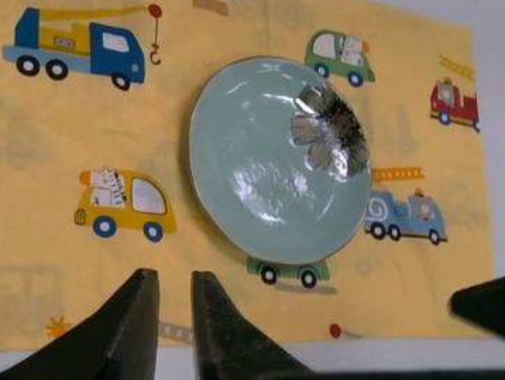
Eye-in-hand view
<question>Holding the gripper in place, does the pale green plate located at (278, 180) have to shift left to align with it horizontally? Format: JSON</question>
<answer>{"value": true}</answer>
<question>which way should the gripper go, right or left, to line up with the yellow placemat located at (102, 28)? Format: JSON</question>
<answer>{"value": "left"}</answer>
<question>In the frame, which way do you look from the yellow placemat located at (102, 28) to find the pale green plate located at (278, 180): down or up? Format: JSON</question>
<answer>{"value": "down"}</answer>
